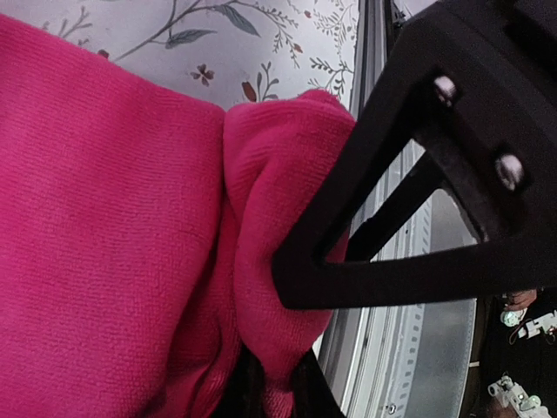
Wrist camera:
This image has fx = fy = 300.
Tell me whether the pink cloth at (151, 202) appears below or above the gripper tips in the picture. Above
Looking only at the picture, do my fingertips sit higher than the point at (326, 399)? Yes
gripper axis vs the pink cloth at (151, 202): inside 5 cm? No
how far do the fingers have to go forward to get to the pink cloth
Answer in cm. 1.1 cm
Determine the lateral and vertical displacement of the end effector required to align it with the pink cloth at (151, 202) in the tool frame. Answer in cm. Left: 3.6 cm, up: 5.3 cm
